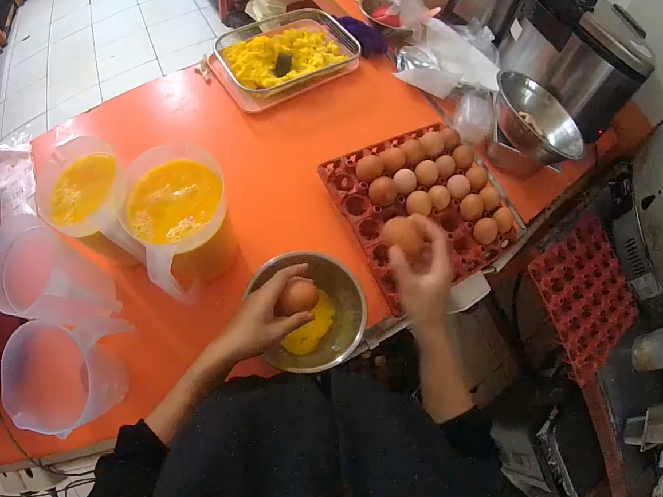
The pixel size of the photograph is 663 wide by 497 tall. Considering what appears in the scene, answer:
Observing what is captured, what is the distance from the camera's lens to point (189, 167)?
1.328ft

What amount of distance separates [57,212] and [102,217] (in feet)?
0.314

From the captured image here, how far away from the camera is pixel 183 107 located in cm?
148.7

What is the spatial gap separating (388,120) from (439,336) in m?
0.445

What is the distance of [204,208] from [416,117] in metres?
0.486

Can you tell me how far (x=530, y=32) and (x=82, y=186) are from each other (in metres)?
0.943

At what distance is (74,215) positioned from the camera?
35.8cm

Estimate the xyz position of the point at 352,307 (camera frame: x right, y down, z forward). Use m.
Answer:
(0.033, 0.090, 0.536)

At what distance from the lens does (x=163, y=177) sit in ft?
1.288

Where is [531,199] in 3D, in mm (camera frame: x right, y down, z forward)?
(468, -100, 720)

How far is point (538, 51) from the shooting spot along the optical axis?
2.047 feet

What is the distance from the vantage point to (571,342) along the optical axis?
1.930ft

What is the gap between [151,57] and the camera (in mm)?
1706

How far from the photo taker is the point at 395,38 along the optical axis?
0.752m

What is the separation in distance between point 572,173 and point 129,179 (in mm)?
985

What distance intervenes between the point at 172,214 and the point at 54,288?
173 mm

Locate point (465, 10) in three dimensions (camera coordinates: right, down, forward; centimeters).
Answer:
(41.5, -67.1, 79.8)

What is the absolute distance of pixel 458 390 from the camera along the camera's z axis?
1.376 feet
